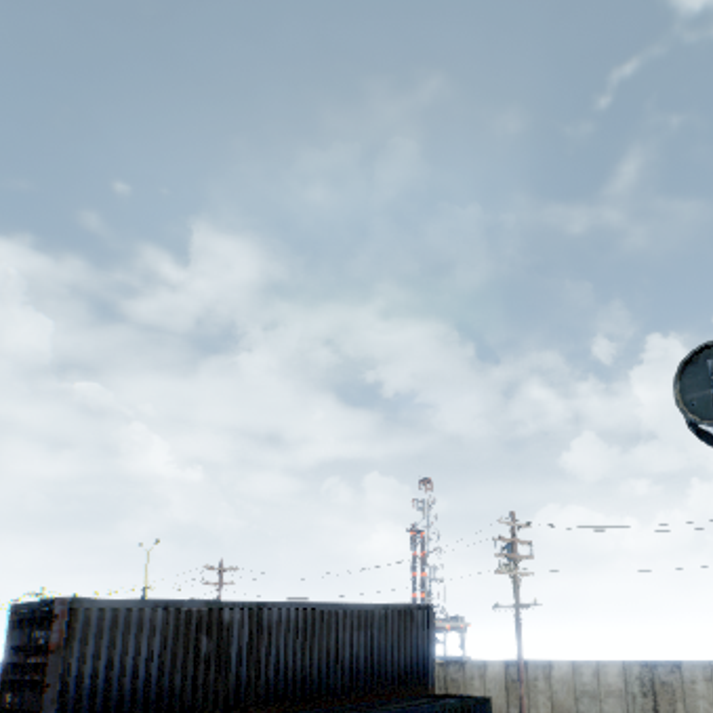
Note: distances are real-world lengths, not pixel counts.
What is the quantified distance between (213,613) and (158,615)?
1.43m

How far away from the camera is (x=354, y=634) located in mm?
20082

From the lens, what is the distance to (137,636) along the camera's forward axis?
16.1m

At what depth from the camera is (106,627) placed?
1569 cm

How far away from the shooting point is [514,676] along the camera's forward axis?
2860 centimetres

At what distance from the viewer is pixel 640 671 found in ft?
79.9

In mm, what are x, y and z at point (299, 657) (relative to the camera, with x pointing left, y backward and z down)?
(1534, -18606, 8602)

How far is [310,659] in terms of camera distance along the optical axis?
18.8 metres

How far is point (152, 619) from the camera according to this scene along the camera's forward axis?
16415mm

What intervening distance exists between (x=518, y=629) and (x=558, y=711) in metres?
5.75

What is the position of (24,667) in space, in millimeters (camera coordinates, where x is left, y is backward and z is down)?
(7279, -15767, 7107)

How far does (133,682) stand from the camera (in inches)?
617

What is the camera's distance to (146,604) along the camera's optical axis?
16405 mm

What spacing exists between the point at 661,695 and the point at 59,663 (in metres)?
21.3

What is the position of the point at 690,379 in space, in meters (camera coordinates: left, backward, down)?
(-3.08, -5.77, 0.22)
